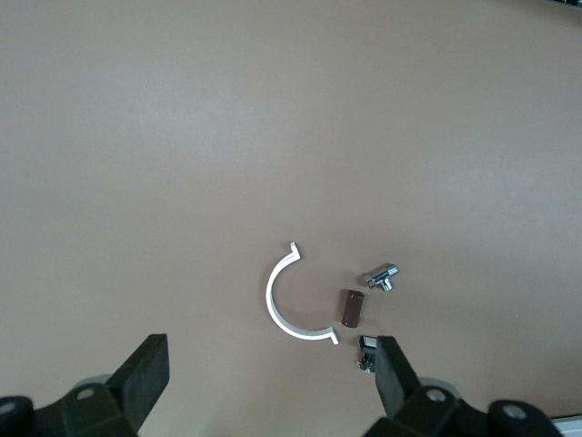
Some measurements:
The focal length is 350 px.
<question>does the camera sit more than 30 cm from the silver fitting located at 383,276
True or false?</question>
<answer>true</answer>
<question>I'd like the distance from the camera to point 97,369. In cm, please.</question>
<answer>Roughly 68.1 cm.</answer>
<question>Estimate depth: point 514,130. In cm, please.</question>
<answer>About 59.8 cm.</answer>
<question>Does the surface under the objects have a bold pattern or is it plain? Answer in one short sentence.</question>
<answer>It is plain beige, with no bold pattern.</answer>
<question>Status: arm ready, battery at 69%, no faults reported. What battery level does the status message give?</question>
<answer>69%</answer>
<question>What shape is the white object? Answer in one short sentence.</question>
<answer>It is a curved arc, like a letter C.</answer>
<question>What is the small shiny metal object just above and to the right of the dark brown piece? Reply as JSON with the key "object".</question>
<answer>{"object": "T-shaped metal fitting"}</answer>
